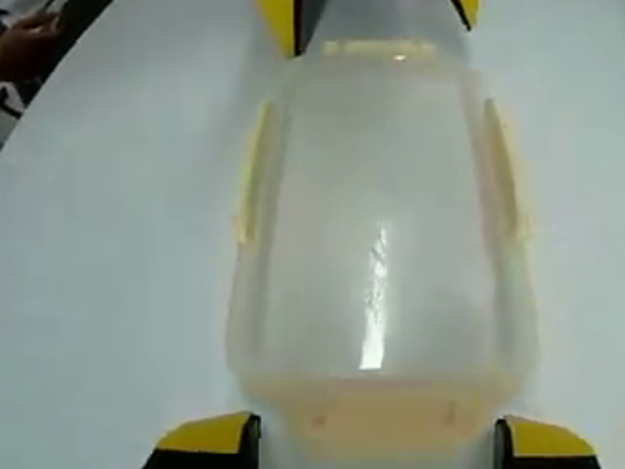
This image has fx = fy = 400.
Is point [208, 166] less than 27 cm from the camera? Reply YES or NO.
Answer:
YES
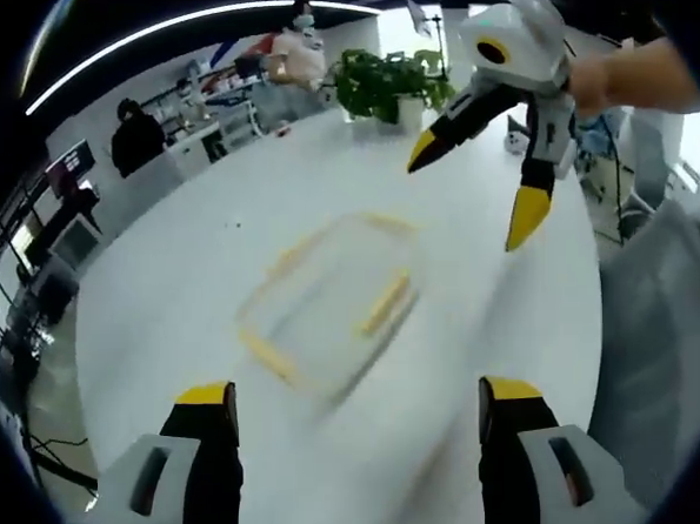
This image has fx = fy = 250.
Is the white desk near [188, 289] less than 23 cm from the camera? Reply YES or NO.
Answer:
NO
